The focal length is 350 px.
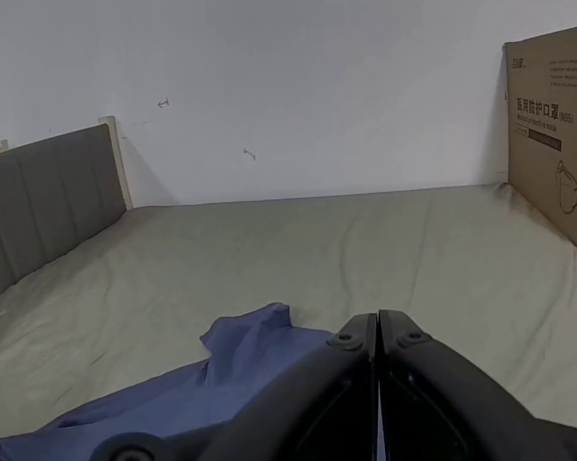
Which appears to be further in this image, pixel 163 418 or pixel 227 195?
pixel 227 195

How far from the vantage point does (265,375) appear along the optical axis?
1.646 ft

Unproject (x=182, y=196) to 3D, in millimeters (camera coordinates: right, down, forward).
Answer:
(-426, -122, 1397)

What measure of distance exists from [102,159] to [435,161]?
124.7cm

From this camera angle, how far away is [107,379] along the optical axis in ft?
1.716

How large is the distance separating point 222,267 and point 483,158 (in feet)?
3.003

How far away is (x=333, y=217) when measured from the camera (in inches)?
40.32

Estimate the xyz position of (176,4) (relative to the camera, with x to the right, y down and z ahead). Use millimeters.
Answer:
(-463, -786, 1099)

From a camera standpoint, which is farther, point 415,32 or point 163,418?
point 415,32

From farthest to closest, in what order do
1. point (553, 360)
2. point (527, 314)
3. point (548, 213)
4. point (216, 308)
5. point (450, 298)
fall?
point (548, 213)
point (216, 308)
point (450, 298)
point (527, 314)
point (553, 360)

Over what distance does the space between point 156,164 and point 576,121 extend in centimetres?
141.0

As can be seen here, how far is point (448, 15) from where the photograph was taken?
89.9cm

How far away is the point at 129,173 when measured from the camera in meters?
1.419

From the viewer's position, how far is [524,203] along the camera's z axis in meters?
0.863

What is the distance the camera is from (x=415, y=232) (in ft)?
2.761

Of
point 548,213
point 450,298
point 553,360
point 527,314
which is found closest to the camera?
point 553,360

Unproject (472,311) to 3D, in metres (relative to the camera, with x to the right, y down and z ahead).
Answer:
(0.294, 0.147, 0.527)

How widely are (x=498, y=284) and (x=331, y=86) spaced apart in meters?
0.825

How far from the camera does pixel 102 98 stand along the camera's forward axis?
1.322 m

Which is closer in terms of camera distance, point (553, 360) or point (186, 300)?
point (553, 360)

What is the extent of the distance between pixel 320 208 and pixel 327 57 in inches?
19.59

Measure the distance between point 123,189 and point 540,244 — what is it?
147.8 cm

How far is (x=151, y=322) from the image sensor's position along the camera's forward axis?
0.664 m
